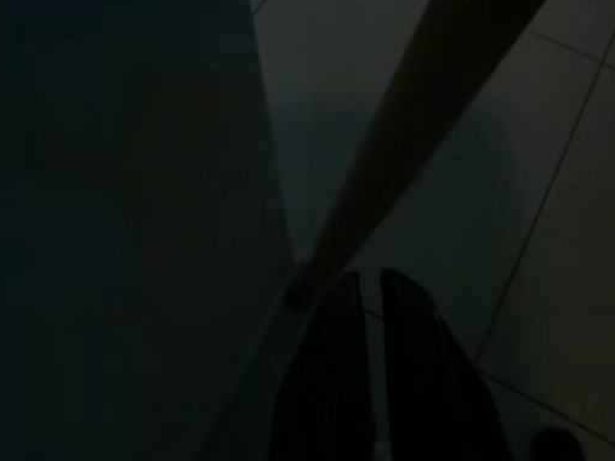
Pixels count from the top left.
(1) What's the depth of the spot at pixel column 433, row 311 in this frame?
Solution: Around 8.6 centimetres
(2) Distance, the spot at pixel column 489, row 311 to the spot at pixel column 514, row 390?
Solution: Around 11.5 centimetres
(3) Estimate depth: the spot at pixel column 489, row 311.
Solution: Around 71.0 centimetres
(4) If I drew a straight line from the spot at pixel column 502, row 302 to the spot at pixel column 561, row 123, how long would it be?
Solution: Around 34.2 centimetres
